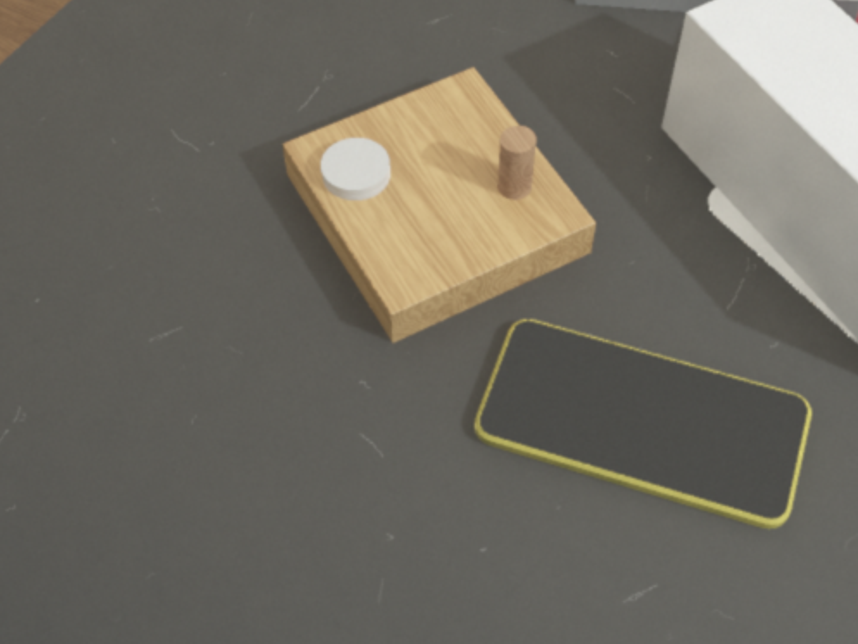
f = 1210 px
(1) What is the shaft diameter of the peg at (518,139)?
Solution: 0.019m
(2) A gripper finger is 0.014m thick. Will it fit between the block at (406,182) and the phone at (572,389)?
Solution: Yes
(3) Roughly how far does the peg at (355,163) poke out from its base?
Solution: 0.009m
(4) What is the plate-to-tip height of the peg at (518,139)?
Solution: 0.038m
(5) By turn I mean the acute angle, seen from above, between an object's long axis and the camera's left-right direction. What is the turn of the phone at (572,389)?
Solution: 19 degrees
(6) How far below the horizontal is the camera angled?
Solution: 56 degrees
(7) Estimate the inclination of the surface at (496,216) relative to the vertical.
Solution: 90 degrees
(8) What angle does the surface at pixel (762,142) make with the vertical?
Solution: 0 degrees
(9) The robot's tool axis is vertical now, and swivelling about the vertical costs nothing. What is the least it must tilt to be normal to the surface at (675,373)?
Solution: 0 degrees
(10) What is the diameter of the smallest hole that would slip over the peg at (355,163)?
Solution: 0.038m
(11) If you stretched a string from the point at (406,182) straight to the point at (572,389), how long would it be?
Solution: 0.150m
